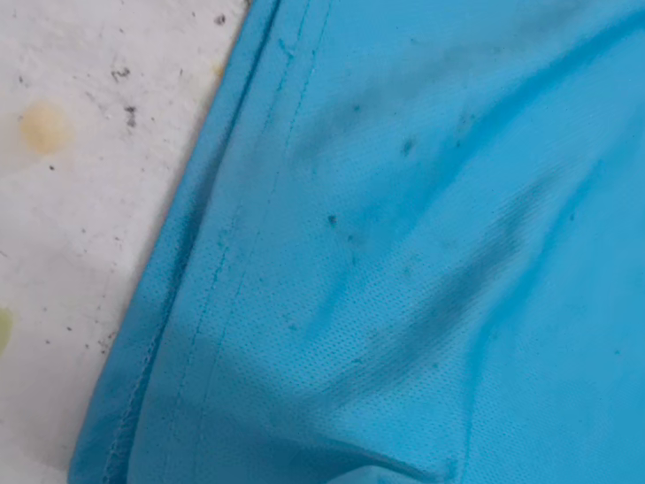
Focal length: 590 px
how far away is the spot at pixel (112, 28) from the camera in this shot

16.9 centimeters

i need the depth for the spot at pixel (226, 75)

18.2 centimeters

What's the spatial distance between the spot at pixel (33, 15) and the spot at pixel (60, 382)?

8.9 centimeters

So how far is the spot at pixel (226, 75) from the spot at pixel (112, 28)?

3.3 centimeters

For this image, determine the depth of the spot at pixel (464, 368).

19.8 centimeters

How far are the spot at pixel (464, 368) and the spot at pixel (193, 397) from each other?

9.2 centimeters

